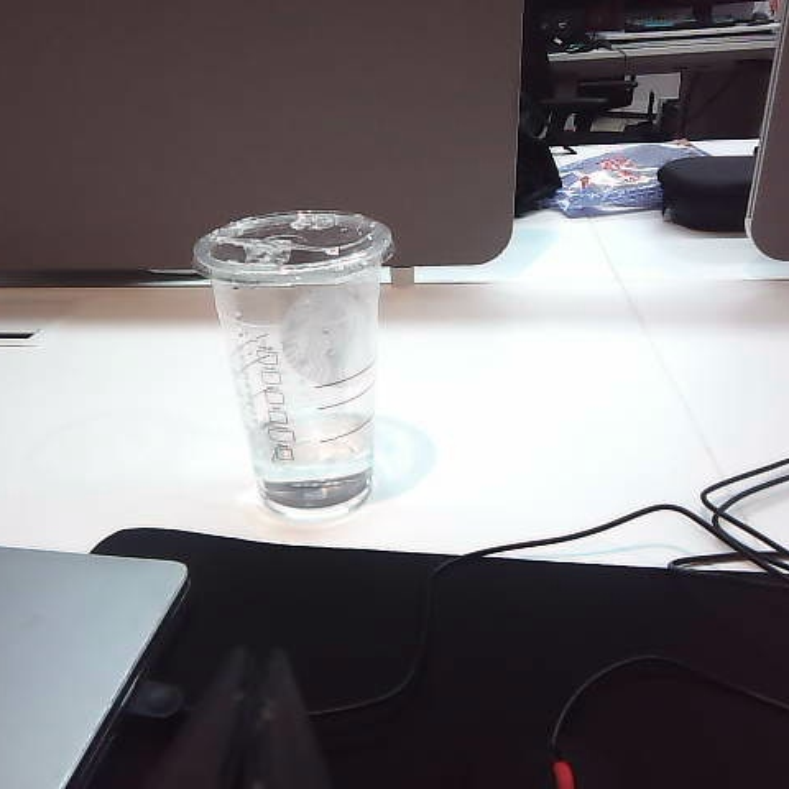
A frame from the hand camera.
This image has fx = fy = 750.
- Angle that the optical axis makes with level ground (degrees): 28
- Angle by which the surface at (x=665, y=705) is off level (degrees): 1
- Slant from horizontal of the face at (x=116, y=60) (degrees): 86
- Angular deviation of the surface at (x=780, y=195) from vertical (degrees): 4
